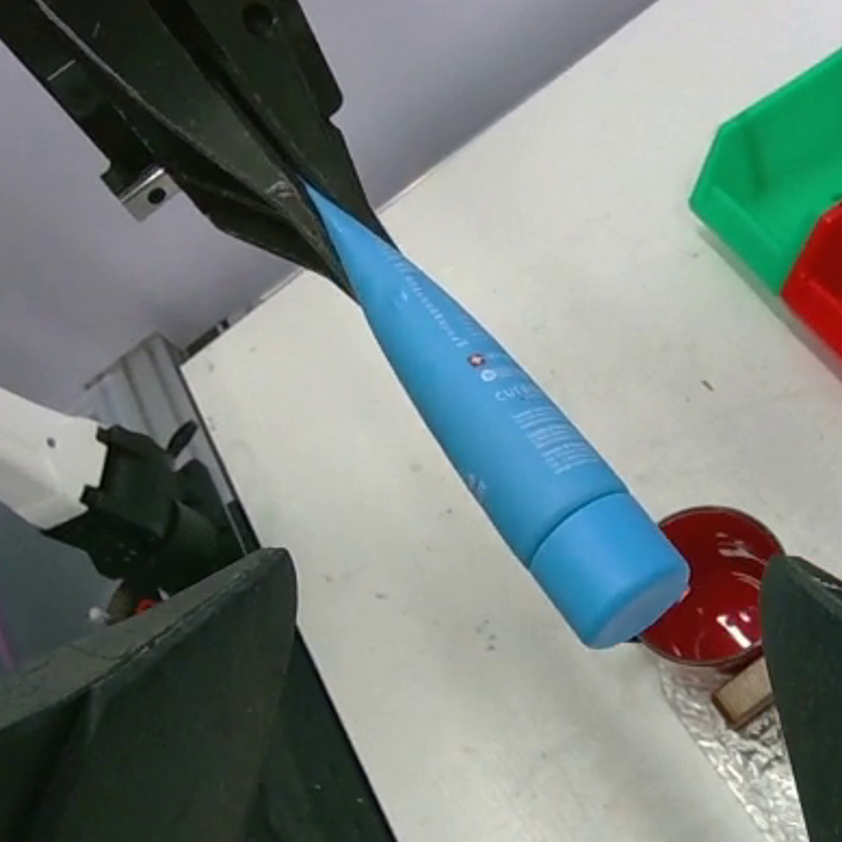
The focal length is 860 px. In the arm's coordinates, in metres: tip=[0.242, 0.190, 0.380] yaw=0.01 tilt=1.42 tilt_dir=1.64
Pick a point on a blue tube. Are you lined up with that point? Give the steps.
Blue tube: at (591, 546)
Spot straight below the gripper: (582, 637)
Gap right in the picture: about 0.004 m
Gap up in the picture: about 0.017 m
Picture right, in the arm's axes = (cos(yaw), sin(yaw)) = (cos(0.01), sin(0.01)) = (1.000, 0.010)
Picture up, in the arm's axes = (-sin(yaw), cos(yaw)) = (-0.010, 1.000)
Move = gap right * picture right + gap up * picture up = 0.004 * (1.000, 0.010) + 0.017 * (-0.010, 1.000) = (0.004, 0.017) m
New position = tip + move = (0.242, 0.190) + (0.004, 0.017) = (0.246, 0.207) m
Distance to move = sqrt(0.004^2 + 0.017^2) = 0.017 m
Lined up (within 0.02 m)? 0.017 < 0.02, so yes
